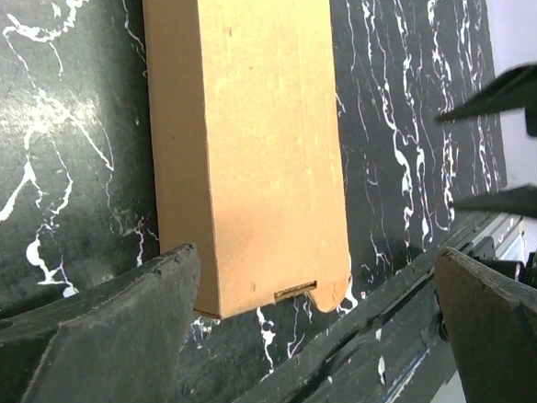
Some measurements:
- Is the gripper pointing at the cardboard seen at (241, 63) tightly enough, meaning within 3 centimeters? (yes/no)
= no
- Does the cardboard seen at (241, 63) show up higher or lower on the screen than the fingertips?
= higher
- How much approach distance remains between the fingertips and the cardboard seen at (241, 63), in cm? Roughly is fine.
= 8
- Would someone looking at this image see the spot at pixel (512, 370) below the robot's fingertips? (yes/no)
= yes
